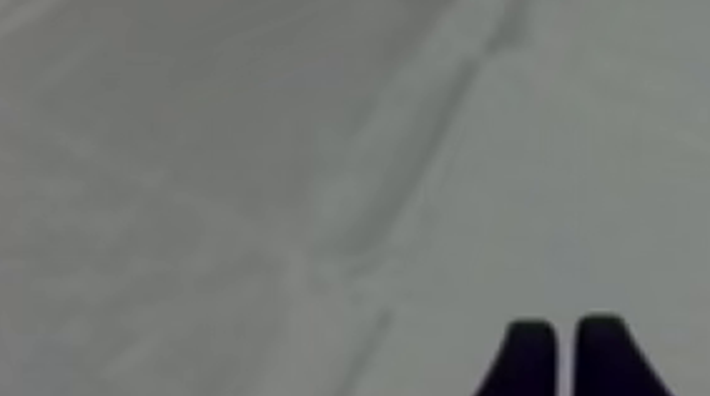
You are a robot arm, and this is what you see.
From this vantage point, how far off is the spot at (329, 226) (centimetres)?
38.5 cm
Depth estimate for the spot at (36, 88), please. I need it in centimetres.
41.8 cm
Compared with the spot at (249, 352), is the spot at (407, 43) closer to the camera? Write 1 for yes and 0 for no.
0
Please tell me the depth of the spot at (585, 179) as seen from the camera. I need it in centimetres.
42.6 cm
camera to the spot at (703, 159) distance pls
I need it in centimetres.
45.0 cm
